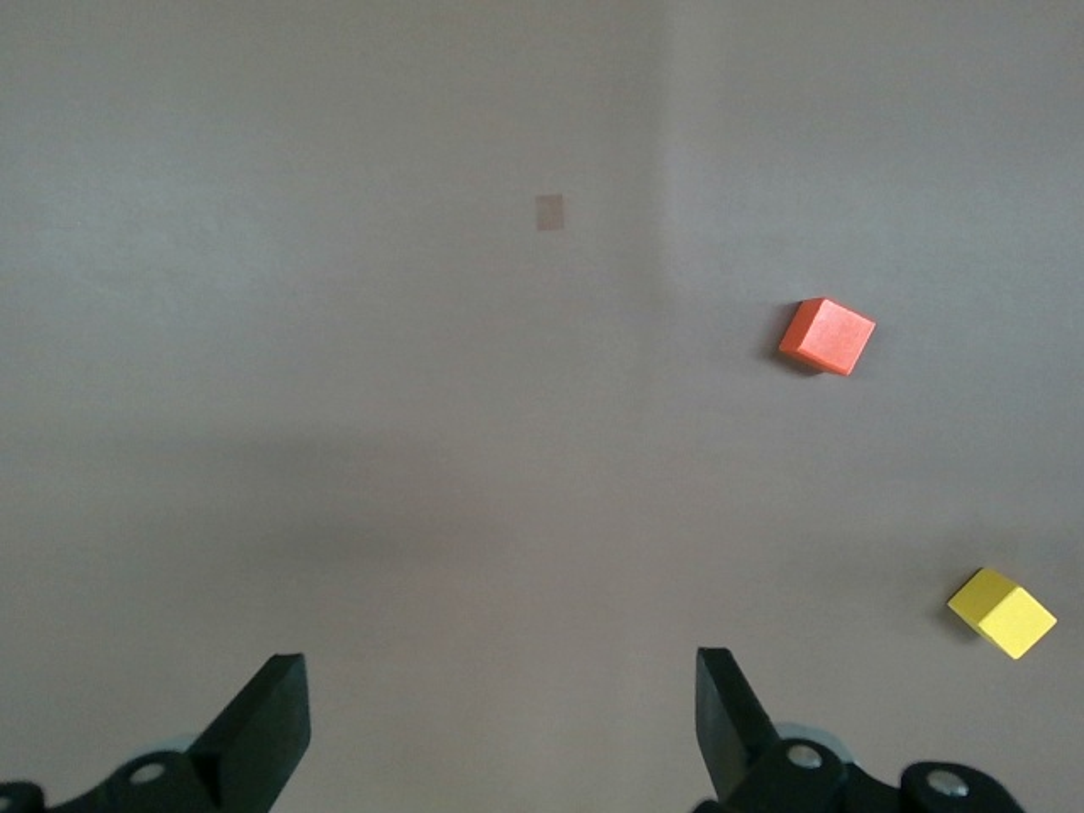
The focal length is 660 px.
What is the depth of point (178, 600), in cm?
61.8
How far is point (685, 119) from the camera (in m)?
0.56
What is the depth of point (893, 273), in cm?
57.5
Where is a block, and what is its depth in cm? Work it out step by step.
Pixel: (991, 602)
Edges: (981, 634), (1024, 588)
Span in pixels = √((1024 − 981)² + (634 − 588)²) = 63 px
True span ≈ 5.4 cm
Depth = focal length × true span / span in pixels = 660 × 5.4 / 63 = 56.6 cm
